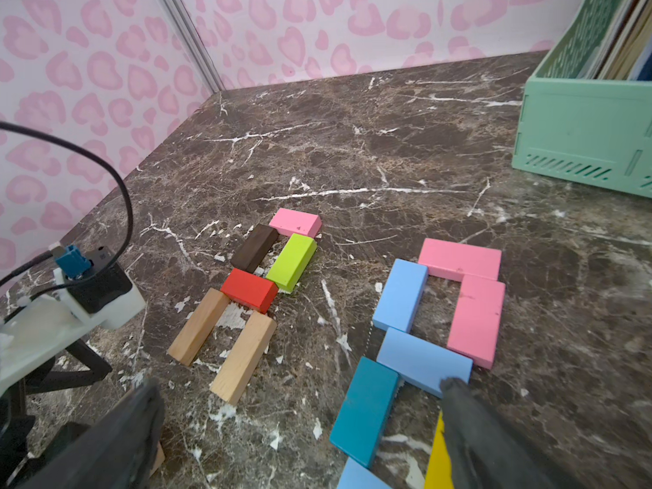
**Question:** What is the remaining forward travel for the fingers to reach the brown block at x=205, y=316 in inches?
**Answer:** 7.0

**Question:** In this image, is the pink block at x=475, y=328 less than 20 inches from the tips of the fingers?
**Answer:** Yes

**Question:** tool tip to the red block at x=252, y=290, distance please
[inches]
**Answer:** 8.7

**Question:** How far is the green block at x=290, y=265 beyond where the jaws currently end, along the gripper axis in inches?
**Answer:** 8.0

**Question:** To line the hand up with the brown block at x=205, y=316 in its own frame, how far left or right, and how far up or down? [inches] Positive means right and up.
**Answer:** (-4.0, -5.1)

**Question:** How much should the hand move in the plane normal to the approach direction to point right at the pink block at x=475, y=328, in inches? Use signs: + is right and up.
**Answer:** (5.0, -2.7)

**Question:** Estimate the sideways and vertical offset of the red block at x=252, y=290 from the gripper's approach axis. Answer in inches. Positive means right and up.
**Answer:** (-2.1, -4.2)

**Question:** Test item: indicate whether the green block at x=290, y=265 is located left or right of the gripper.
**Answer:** left

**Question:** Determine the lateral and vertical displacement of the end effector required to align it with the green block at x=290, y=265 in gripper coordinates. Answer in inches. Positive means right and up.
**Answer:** (-0.5, -3.4)

